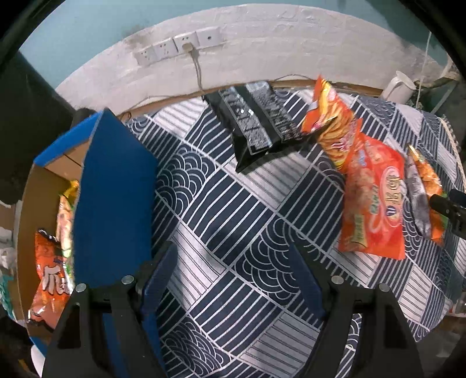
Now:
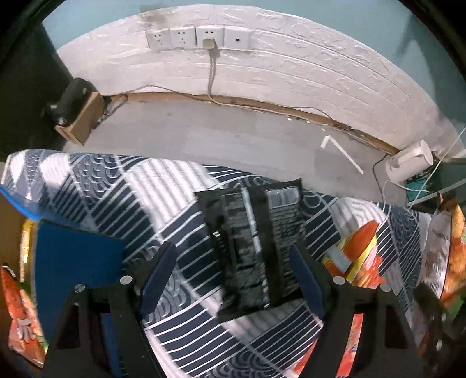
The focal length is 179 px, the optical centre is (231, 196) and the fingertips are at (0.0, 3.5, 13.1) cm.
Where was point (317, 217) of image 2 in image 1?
[289, 100]
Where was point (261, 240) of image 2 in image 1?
[249, 105]
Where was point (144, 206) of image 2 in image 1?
[170, 131]
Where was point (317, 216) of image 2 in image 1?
[290, 100]
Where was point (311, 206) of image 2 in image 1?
[283, 95]
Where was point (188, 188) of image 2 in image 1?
[198, 107]
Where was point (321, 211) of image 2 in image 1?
[291, 96]
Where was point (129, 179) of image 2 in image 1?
[156, 120]
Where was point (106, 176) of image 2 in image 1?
[138, 126]
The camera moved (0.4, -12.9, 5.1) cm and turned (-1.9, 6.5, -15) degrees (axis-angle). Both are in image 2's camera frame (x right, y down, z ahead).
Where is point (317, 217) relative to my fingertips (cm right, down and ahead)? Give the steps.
Same point in image 1: (289, 100)
Lens distortion: too large to triangulate
Estimated depth ≈ 15.3 cm
Right of the camera ≈ 8.0 cm
Down from the camera ≈ 2.0 cm
From the fingertips = (right, down, depth) - fingertips = (8.0, 2.0, 15.3) - (0.0, 3.5, 13.1) = (8.0, -1.5, 2.2) cm
Between the fingers? no
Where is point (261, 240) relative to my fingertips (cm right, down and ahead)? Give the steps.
Same point in image 1: (249, 105)
Lens distortion: too large to triangulate
Estimated depth ≈ 12.3 cm
Right of the camera = (x - centre x) * depth / focal length = (261 - 231) * 12.3 / 179 = 2.1 cm
Down from the camera = (y - centre y) * depth / focal length = (240 - 196) * 12.3 / 179 = 3.0 cm
From the fingertips = (right, down, depth) - fingertips = (2.1, 3.0, 12.3) - (0.0, 3.5, 13.1) = (2.1, -0.5, -0.8) cm
Between the fingers? maybe
